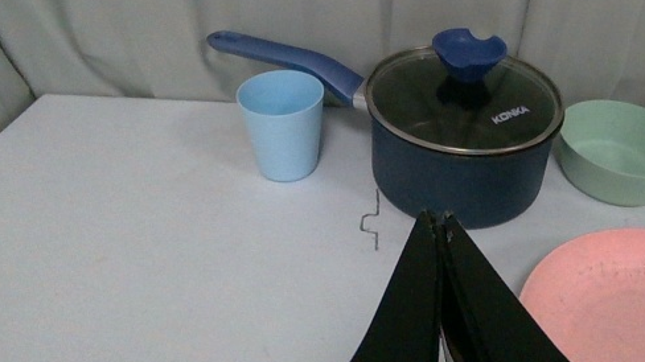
> If a pan meant to centre the green bowl located at [620, 152] went the wrong way, which edge of the view would the green bowl located at [620, 152] drift toward, left or right?
[a] left
[b] right
b
> As a diptych made by cutting this image in two, which panel omits the green bowl located at [620, 152], right or left?
[a] right
[b] left
b
